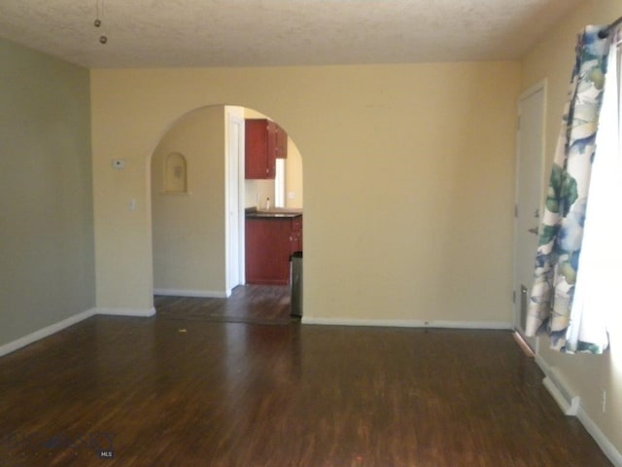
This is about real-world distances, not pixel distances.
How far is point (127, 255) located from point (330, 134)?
2.37m

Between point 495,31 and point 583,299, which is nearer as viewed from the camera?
point 583,299

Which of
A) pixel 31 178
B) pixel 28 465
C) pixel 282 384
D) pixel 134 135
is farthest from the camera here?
pixel 134 135

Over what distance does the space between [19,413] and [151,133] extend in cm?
298

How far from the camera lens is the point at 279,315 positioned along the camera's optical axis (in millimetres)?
5773

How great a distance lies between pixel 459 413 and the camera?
11.2 feet

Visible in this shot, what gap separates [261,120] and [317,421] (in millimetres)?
5009

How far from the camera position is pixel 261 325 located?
5.42 m

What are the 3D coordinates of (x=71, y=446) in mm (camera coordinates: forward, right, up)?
(2947, -1254, -1112)

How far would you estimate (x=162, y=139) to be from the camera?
6.67 meters

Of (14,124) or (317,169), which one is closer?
(14,124)

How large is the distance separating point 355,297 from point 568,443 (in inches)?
103

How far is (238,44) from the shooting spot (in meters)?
4.47

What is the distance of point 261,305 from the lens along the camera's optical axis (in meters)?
6.21

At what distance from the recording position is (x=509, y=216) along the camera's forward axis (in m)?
5.14

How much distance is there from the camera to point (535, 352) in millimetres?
4406

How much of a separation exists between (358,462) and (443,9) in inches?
109

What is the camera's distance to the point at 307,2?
347 cm

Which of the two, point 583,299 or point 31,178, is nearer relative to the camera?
point 583,299

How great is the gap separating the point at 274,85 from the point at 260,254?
2769 mm

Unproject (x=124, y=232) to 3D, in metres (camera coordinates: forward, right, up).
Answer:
(5.65, -1.87, 0.01)

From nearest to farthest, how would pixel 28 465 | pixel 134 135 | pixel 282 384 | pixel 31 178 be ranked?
pixel 28 465 < pixel 282 384 < pixel 31 178 < pixel 134 135

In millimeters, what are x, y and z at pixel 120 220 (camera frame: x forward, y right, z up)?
(5652, -1917, 132)
